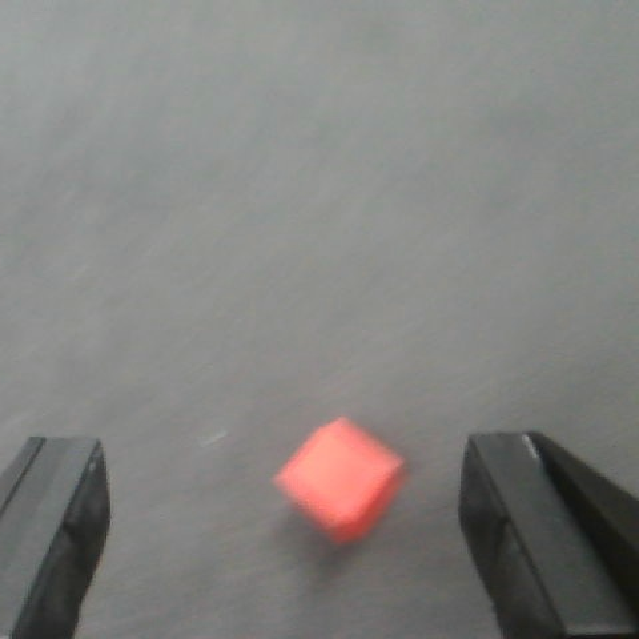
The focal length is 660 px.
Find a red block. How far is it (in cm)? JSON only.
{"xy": [344, 478], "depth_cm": 29.3}
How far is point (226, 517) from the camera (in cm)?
32.5
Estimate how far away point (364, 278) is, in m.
0.389
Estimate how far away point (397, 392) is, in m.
0.348
